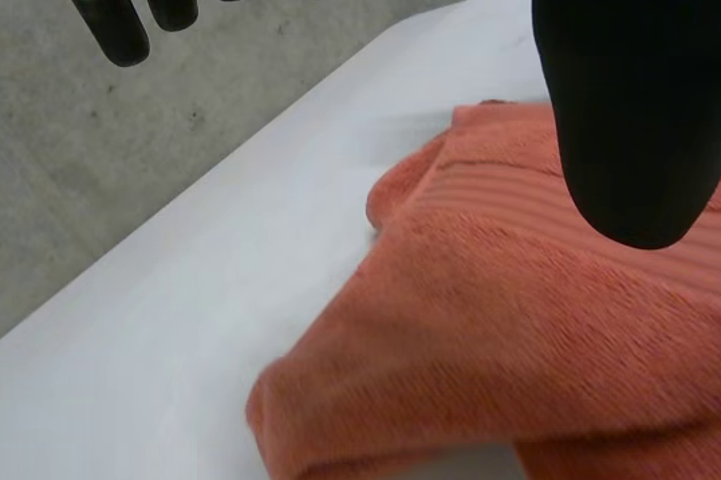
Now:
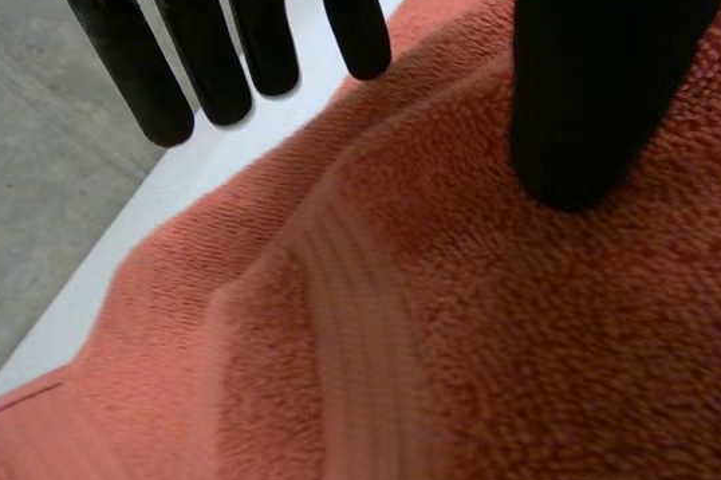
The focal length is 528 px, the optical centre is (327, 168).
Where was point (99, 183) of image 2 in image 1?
[66, 253]
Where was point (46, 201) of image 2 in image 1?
[22, 261]
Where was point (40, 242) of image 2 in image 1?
[9, 289]
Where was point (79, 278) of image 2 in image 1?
[26, 327]
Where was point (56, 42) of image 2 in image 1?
[65, 143]
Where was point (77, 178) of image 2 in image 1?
[50, 247]
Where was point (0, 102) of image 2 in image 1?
[11, 183]
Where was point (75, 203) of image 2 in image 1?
[43, 265]
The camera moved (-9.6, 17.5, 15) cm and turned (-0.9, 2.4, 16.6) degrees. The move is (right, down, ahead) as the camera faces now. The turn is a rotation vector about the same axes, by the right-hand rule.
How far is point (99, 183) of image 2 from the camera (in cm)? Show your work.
Same point in image 1: (66, 253)
Lens distortion: small
With the camera's turn undone = (66, 253) rotated by (0.9, -2.4, -16.6) degrees = (74, 322)
Shift in y = 322 - 183 = 139 px
Pixels from centre = 322 - 168 = 154 px
Depth = (focal length × move down - pixels from centre × move ahead) / shift = (528 × 17.5 - 154 × 15) / 139 = (9240 - 2310) / 139 = 6930 / 139 = 49.9 cm
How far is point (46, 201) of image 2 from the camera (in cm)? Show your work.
Same point in image 1: (22, 261)
Lens distortion: small
With the camera's turn undone = (22, 261) rotated by (0.9, -2.4, -16.6) degrees = (33, 343)
Shift in y = 343 - 201 = 142 px
Pixels from centre = 343 - 168 = 175 px
Depth = (focal length × move down - pixels from centre × move ahead) / shift = (528 × 17.5 - 175 × 15) / 142 = (9240 - 2625) / 142 = 6615 / 142 = 46.6 cm
